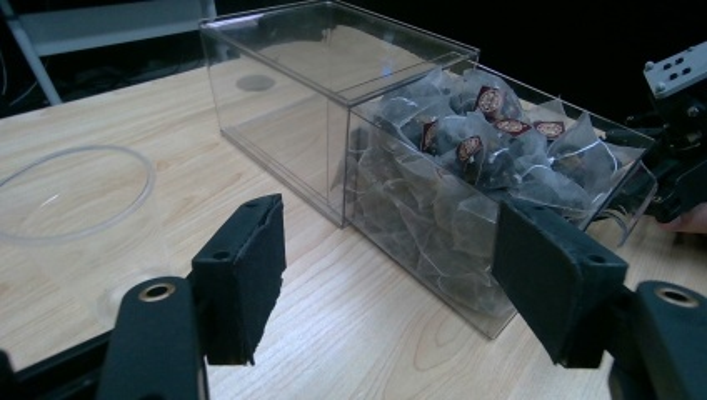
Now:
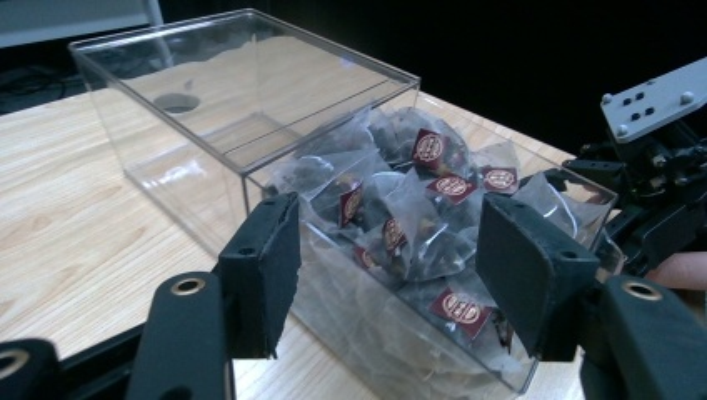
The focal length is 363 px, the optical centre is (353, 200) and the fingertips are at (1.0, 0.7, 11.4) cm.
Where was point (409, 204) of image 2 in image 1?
[478, 131]
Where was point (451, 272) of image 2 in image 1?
[510, 184]
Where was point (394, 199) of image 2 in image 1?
[465, 129]
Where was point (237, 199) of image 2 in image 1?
[338, 132]
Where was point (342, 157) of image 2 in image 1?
[423, 99]
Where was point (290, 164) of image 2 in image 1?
[381, 104]
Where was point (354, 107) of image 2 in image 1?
[426, 69]
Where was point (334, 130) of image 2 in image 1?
[412, 84]
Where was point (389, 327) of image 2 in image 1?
[461, 222]
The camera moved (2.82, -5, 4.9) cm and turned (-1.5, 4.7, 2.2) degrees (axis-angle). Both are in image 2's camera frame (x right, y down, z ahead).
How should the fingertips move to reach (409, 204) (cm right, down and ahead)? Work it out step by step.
Match in image 1: (478, 131)
Lens distortion: small
Without the rotation = (478, 131) rotated by (1.5, -4.7, -2.2) degrees = (443, 119)
Disparity in y = 119 - 204 = -85 px
Pixels from centre = 119 - 200 = -81 px
Depth = (focal length * move down - pixels from centre * move ahead) / disparity = (363 * (-5) - (-81) * 4.9) / (-85) = (-1815 - (-396.9)) / (-85) = -1418.1 / (-85) = 16.7 cm
Right of the camera = (x - centre x) * depth / focal length = (409 - 353) * 16.7 / 363 = 2.6 cm
Down from the camera = (y - centre y) * depth / focal length = (204 - 200) * 16.7 / 363 = 0.2 cm
Offset = (right, down, depth) - fingertips = (2.6, 0.2, 16.7) - (1.0, 0.7, 11.4) = (1.6, -0.5, 5.3) cm
Between the fingers? no
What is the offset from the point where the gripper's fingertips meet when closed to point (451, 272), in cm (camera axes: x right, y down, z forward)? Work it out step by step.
Match in image 1: (510, 184)
Lens distortion: small
Without the rotation = (510, 184) rotated by (1.5, -4.7, -2.2) degrees = (475, 170)
Disparity in y = 170 - 272 = -102 px
Pixels from centre = 170 - 200 = -30 px
Depth = (focal length * move down - pixels from centre * move ahead) / disparity = (363 * (-5) - (-30) * 4.9) / (-102) = (-1815 - (-147)) / (-102) = -1668 / (-102) = 16.4 cm
Right of the camera = (x - centre x) * depth / focal length = (451 - 353) * 16.4 / 363 = 4.4 cm
Down from the camera = (y - centre y) * depth / focal length = (272 - 200) * 16.4 / 363 = 3.3 cm
Offset = (right, down, depth) - fingertips = (4.4, 3.3, 16.4) - (1.0, 0.7, 11.4) = (3.4, 2.6, 5.0) cm
Between the fingers? no
